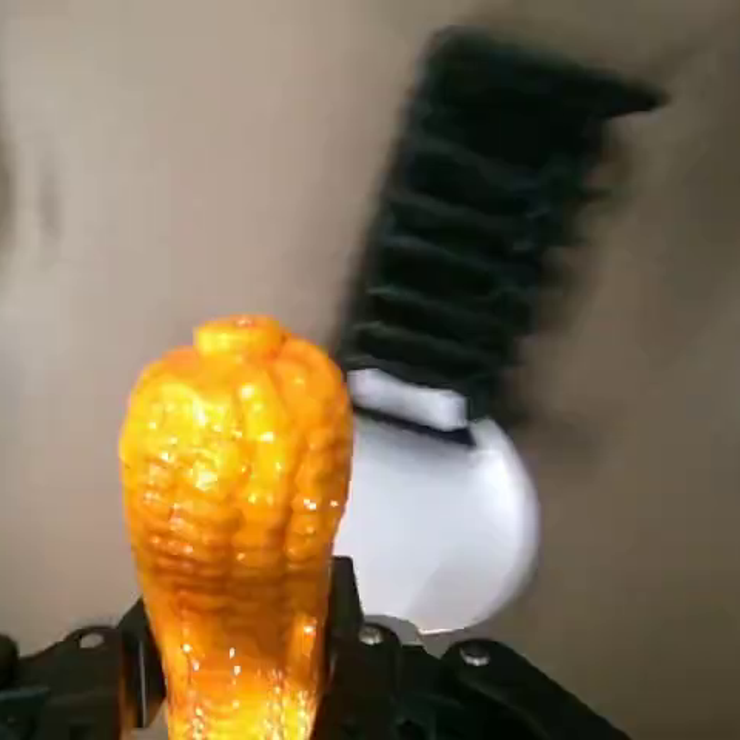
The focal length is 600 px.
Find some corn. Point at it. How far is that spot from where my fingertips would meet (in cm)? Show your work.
Where the fingertips would meet: at (260, 581), depth ~ 15.6 cm
Corn: at (238, 494), depth ~ 11.3 cm
Ahead = object depth - fingertip depth = 11.3 - 15.6 = -4.3 cm
Right of the fingertips ~ -0.2 cm
Down from the fingertips ~ -3.2 cm
Distance = sqrt(ahead**2 + right**2 + down**2) = sqrt((-4.3)**2 + (-0.2)**2 + (-3.2)**2) = 5.4 cm
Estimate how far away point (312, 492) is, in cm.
11.7
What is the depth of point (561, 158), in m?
0.360
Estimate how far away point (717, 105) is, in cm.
37.1
